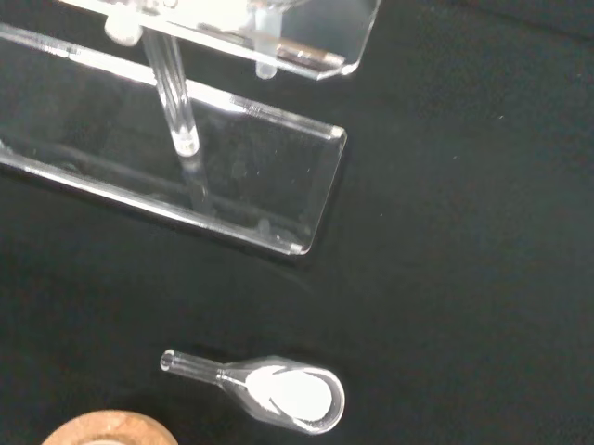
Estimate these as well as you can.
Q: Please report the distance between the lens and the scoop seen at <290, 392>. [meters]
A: 0.322 m
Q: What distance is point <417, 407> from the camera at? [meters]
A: 0.332 m
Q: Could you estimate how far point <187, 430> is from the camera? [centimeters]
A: 31.9 cm
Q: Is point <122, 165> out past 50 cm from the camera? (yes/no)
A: no
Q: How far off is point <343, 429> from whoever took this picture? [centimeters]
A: 32.5 cm
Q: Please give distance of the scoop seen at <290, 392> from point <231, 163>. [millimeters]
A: 153 mm
